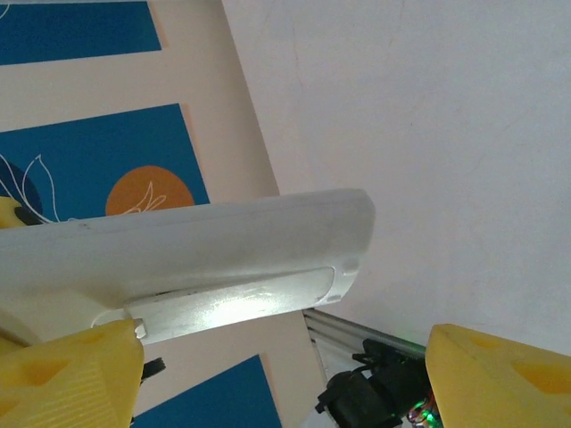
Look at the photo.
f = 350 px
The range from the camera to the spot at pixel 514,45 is 27.2cm.
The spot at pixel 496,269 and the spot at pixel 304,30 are 39.1cm apart.
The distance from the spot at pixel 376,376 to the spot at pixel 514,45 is 41.6cm.
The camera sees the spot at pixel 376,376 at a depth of 48.0cm.
